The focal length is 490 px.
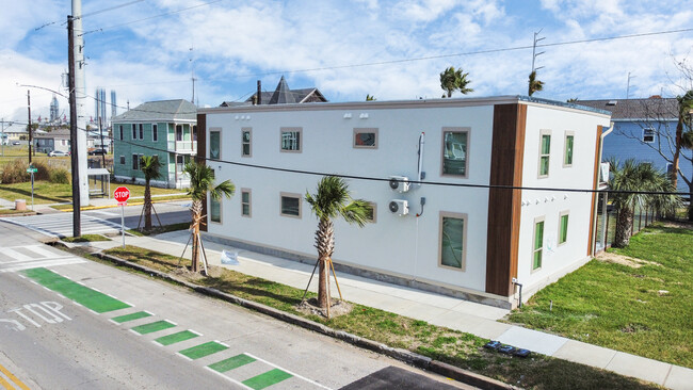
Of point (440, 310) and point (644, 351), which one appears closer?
point (644, 351)

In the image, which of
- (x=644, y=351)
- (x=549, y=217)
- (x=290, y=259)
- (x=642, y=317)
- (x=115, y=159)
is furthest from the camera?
(x=115, y=159)

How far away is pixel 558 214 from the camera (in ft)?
55.3

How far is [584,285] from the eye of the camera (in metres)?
16.2

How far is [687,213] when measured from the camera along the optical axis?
31656mm

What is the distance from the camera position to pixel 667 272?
17.8 m

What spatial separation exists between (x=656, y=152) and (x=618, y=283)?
26.3 meters

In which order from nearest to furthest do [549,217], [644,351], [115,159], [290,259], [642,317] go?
1. [644,351]
2. [642,317]
3. [549,217]
4. [290,259]
5. [115,159]

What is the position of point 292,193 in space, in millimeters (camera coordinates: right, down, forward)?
(-2133, -63, 19312)

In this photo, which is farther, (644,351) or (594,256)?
(594,256)

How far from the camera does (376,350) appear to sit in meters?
11.2

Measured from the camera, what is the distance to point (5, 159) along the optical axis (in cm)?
7838

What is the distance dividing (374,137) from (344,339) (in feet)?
24.1

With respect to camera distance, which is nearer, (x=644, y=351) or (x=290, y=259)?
(x=644, y=351)

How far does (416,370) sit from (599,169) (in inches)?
560

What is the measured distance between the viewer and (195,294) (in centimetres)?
1537

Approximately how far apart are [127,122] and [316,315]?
42.6 meters

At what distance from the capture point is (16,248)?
2080 centimetres

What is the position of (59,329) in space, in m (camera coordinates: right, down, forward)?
(-7.00, 3.28, 11.88)

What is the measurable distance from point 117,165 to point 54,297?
39.5 meters

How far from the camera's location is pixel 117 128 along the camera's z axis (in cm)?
5059

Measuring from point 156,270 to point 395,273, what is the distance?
8.60 metres

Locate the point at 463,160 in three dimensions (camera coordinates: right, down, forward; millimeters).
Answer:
(3537, -1050, 14773)
